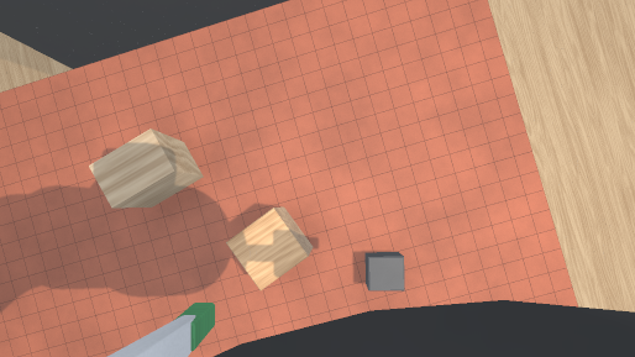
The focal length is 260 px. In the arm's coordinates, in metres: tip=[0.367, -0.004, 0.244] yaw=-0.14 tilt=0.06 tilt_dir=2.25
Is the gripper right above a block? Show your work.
Block: pixel (384, 271)
Going straight down, the gripper lands at: (339, 250)
Error right in the picture ≈ 0.038 m
Error up in the picture ≈ -0.014 m
Picture right, in the arm's axes = (cos(yaw), sin(yaw)) = (cos(-0.14), sin(-0.14)) = (0.990, -0.140)
Picture up, in the arm's axes = (-sin(yaw), cos(yaw)) = (0.140, 0.990)
Move = error right × picture right + error up × picture up = 0.038 × (0.990, -0.140) + (-0.014) × (0.140, 0.990) = (0.036, -0.019) m
Goal = tip + move = (0.367, -0.004) + (0.036, -0.019) = (0.403, -0.023) m
Length of the move = √(0.036² + (-0.019)²) = 0.041 m
Lined up (within 0.02 m)? 0.041 ≥ 0.02, so no
